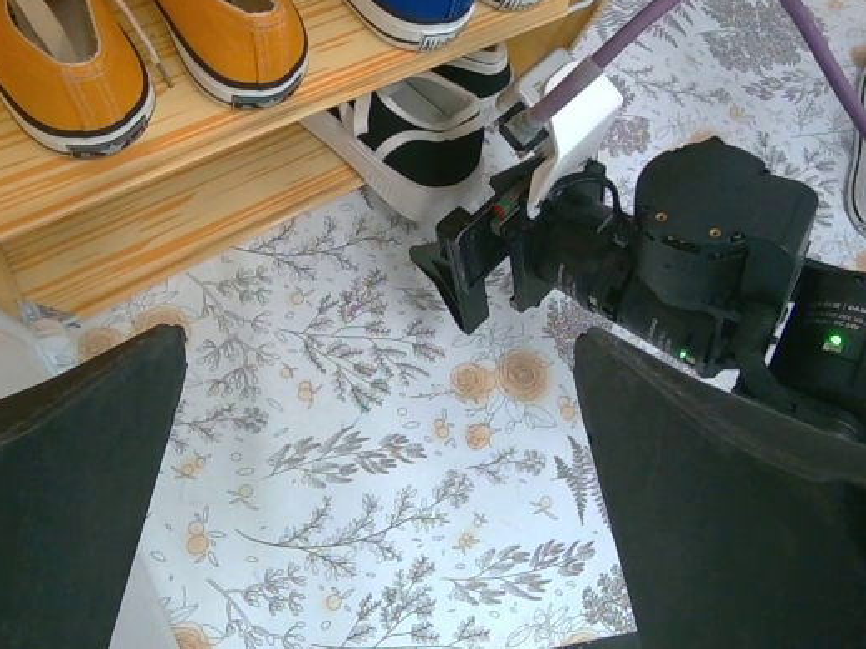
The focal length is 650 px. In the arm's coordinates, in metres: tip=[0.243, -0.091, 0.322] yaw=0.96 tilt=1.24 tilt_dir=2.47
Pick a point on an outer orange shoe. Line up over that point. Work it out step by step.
Outer orange shoe: at (235, 25)
Going straight down, the gripper lands at: (299, 447)
Gap right in the image ≈ -0.049 m
Gap up in the image ≈ 0.162 m
Image right, in the arm's axes = (cos(yaw), sin(yaw)) = (cos(0.96), sin(0.96)) = (0.574, 0.819)
Image up, in the arm's axes = (-sin(yaw), cos(yaw)) = (-0.819, 0.574)
Move = gap right · image right + gap up · image up = -0.049 · (0.574, 0.819) + 0.162 · (-0.819, 0.574) = (-0.161, 0.053) m
Goal = tip + move = (0.243, -0.091) + (-0.161, 0.053) = (0.082, -0.038) m
Distance to move = √((-0.161)² + 0.053²) = 0.169 m
Already lined up (within 0.02 m)? 0.169 ≥ 0.02, so no
